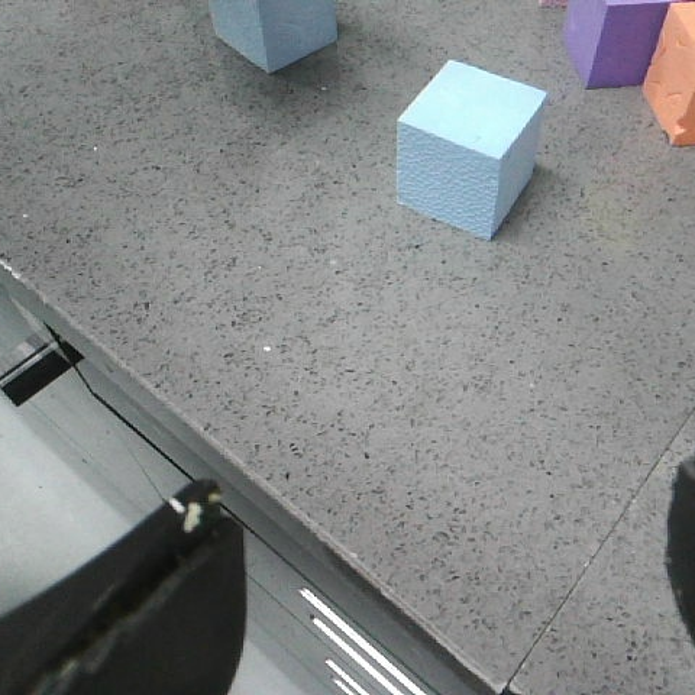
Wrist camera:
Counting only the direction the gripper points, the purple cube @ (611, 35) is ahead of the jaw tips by 39.4 cm.
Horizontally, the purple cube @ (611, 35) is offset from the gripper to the right.
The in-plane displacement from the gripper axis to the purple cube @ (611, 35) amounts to 10.5 cm to the right and 8.6 cm up.
